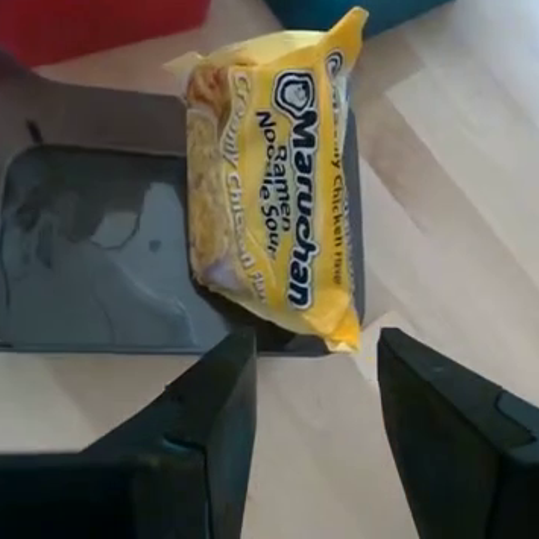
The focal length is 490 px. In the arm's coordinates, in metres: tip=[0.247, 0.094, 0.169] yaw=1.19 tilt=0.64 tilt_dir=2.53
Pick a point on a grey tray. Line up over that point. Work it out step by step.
Grey tray: at (26, 220)
Where the gripper would land: (247, 377)
Offset right in the picture ≈ -0.129 m
Offset up in the picture ≈ 0.086 m
Picture right, in the arm's axes = (cos(yaw), sin(yaw)) = (cos(1.19), sin(1.19)) = (0.372, 0.928)
Picture up, in the arm's axes = (-sin(yaw), cos(yaw)) = (-0.928, 0.372)
Move = offset right * picture right + offset up * picture up = -0.129 * (0.372, 0.928) + 0.086 * (-0.928, 0.372) = (-0.128, -0.088) m
Goal = tip + move = (0.247, 0.094) + (-0.128, -0.088) = (0.119, 0.006) m
Distance to move = sqrt((-0.128)^2 + (-0.088)^2) = 0.155 m
Lined up before the move (within 0.02 m)? 0.155 >= 0.02, so no
